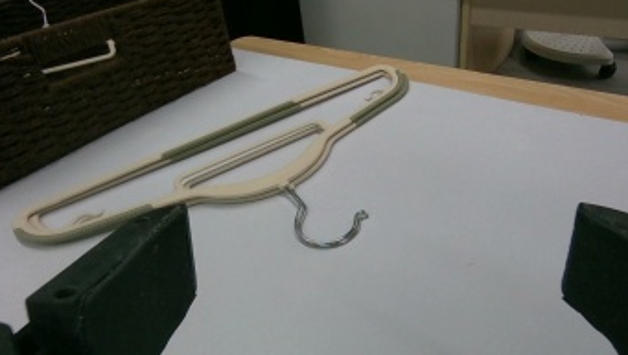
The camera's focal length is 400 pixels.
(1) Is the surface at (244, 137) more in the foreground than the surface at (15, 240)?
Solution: nope
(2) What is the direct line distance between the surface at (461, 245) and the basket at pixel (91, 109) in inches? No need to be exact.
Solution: 16
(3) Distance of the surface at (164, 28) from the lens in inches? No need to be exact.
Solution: 19
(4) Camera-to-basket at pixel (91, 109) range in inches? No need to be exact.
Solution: 18
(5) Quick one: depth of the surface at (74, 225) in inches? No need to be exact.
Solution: 13
